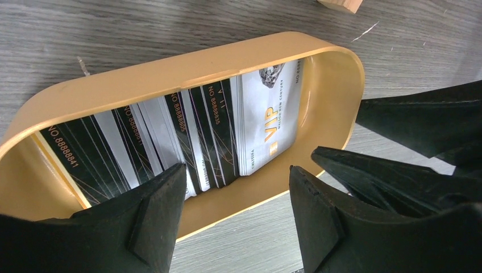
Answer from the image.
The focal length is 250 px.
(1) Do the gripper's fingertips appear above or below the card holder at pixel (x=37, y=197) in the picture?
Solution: Above
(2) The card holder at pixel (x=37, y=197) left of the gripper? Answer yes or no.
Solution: Yes
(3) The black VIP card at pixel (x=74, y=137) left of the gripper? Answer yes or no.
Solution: Yes
